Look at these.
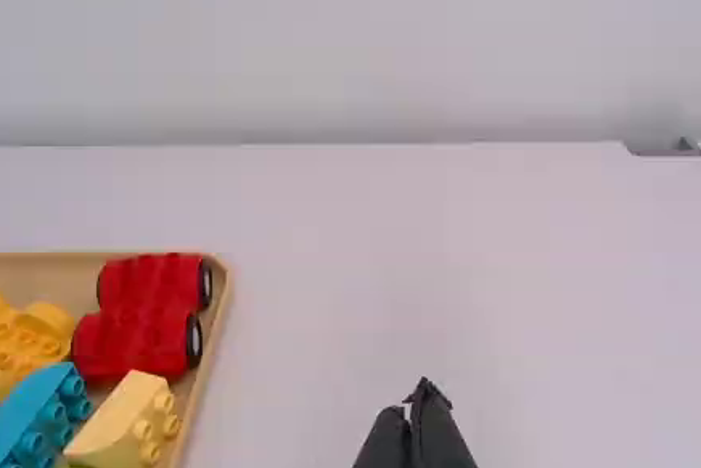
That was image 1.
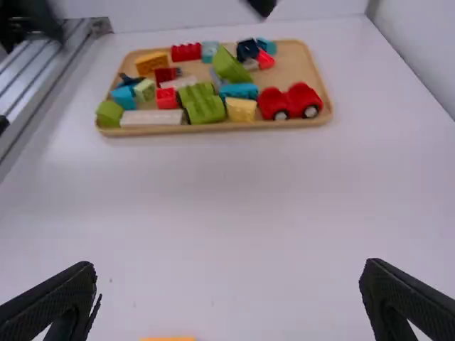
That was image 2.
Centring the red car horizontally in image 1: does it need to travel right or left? right
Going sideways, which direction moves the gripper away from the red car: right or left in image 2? left
